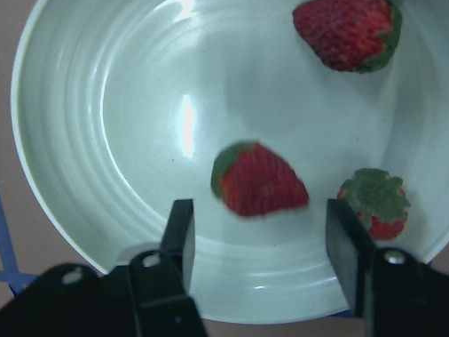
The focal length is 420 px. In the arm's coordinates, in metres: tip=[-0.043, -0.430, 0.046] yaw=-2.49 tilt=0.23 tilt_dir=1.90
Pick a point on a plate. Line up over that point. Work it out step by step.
Plate: at (162, 54)
Where the gripper would land: (263, 184)
Offset right in the image: about -0.043 m
Offset up in the image: about 0.056 m
Image right, in the arm's axes = (cos(yaw), sin(yaw)) = (cos(-2.49), sin(-2.49)) = (-0.795, -0.606)
Image up, in the arm's axes = (-sin(yaw), cos(yaw)) = (0.606, -0.795)
Move = offset right * image right + offset up * image up = -0.043 * (-0.795, -0.606) + 0.056 * (0.606, -0.795) = (0.068, -0.018) m
New position = tip + move = (-0.043, -0.430) + (0.068, -0.018) = (0.025, -0.448) m
Length of the move = sqrt(0.068^2 + (-0.018)^2) = 0.070 m
Lined up before the move (within 0.02 m)? 0.070 >= 0.02, so no
